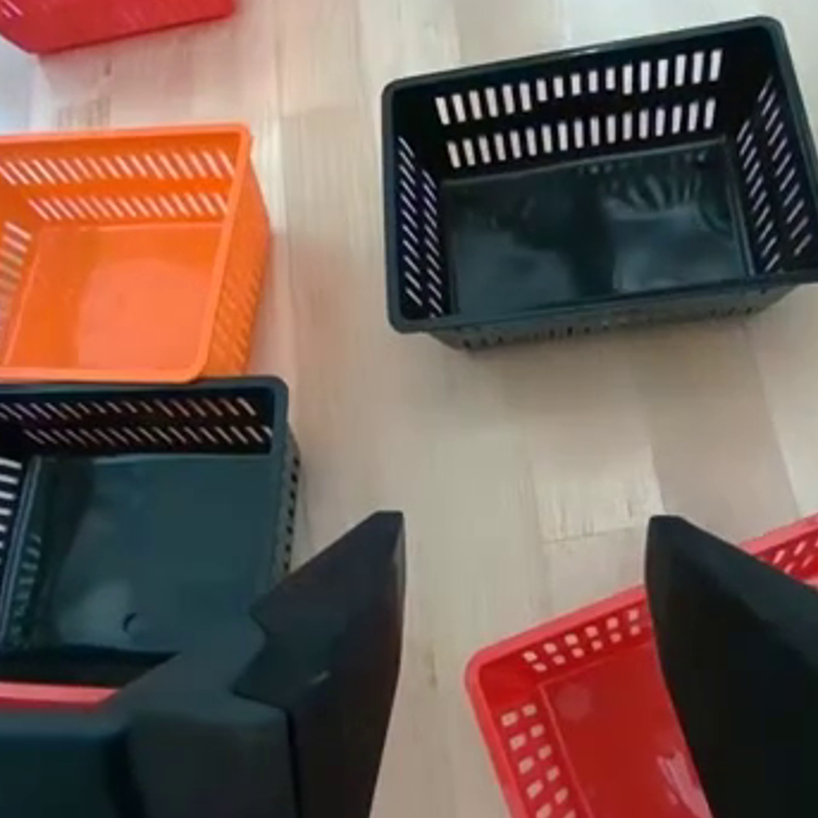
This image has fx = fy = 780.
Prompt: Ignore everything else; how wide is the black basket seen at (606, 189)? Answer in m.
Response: 0.158 metres

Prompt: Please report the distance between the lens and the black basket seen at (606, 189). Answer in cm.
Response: 34.8 centimetres

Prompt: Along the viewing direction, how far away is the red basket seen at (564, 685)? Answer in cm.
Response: 29.0 centimetres

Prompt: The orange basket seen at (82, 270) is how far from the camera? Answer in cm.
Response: 38.8 centimetres

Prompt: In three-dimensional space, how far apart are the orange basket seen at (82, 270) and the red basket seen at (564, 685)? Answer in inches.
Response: 12.0 inches

